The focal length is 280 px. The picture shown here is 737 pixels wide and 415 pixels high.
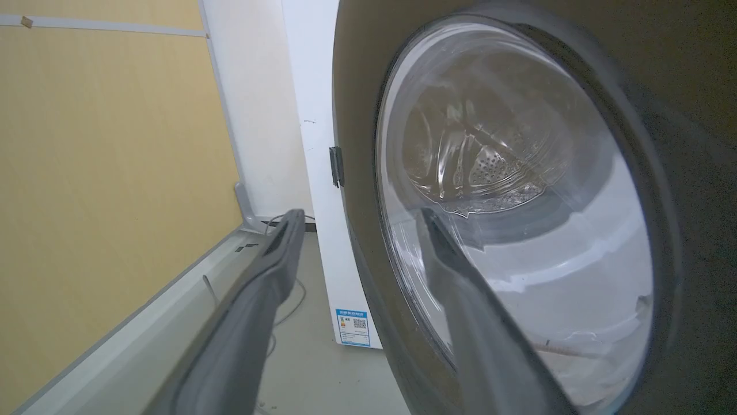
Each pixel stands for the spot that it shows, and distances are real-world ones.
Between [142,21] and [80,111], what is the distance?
298mm

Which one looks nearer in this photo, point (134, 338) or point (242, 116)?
point (134, 338)

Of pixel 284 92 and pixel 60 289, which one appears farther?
pixel 284 92

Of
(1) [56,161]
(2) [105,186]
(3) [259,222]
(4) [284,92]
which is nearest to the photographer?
(1) [56,161]

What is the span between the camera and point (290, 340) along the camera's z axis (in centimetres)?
71.0

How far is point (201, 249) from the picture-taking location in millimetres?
956

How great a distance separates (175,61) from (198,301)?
73.9 centimetres

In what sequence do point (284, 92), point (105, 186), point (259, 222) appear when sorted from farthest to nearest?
1. point (259, 222)
2. point (284, 92)
3. point (105, 186)

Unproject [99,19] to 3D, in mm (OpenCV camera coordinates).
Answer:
(-623, -423, 616)

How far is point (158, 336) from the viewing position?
0.761 metres

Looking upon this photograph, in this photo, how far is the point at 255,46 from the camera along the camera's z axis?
90.3 cm

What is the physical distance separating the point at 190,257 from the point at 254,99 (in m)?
0.582

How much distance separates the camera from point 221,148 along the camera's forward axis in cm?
100.9

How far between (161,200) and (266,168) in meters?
0.380

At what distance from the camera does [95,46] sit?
61.5 cm

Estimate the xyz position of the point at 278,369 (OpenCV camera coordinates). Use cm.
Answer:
(-20.1, 39.4, 64.4)

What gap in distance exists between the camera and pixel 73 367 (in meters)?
0.615

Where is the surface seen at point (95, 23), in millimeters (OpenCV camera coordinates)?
(-624, -411, 609)

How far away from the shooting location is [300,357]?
2.191 ft

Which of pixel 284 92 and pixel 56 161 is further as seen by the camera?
pixel 284 92

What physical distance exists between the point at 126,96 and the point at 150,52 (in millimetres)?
148

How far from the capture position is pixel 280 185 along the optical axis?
44.27 inches

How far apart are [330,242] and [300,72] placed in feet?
0.964
